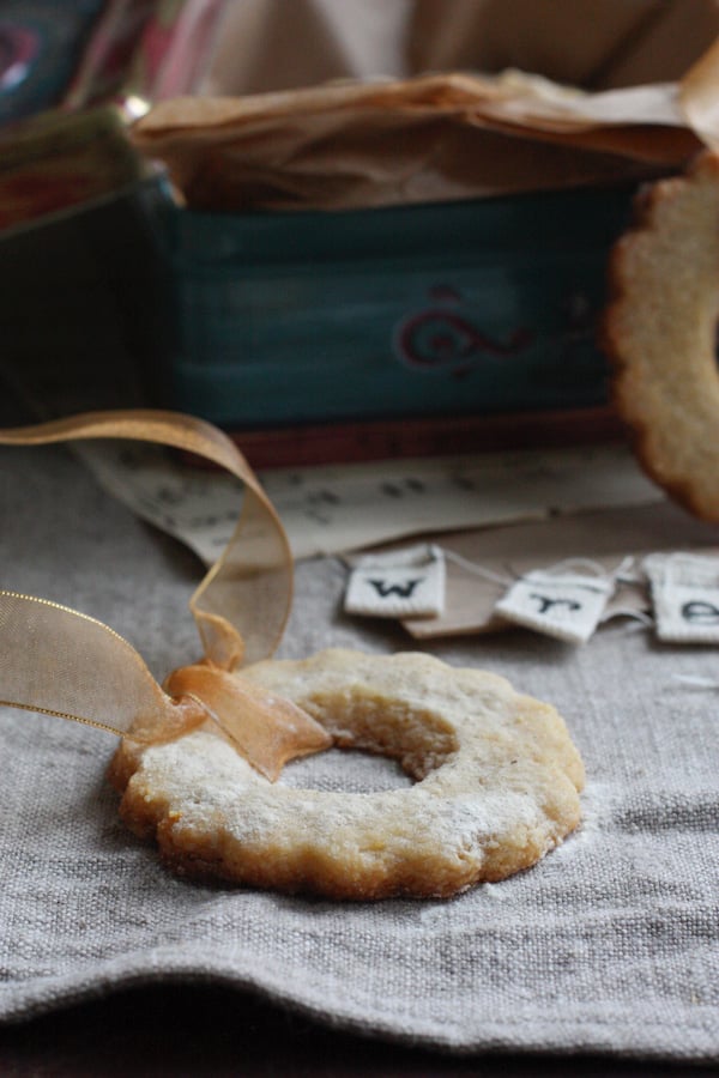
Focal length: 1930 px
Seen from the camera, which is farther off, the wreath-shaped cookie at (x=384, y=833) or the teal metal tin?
The teal metal tin.
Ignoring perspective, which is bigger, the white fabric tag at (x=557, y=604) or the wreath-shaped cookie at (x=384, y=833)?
The wreath-shaped cookie.
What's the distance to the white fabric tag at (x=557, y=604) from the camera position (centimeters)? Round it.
~40 cm.
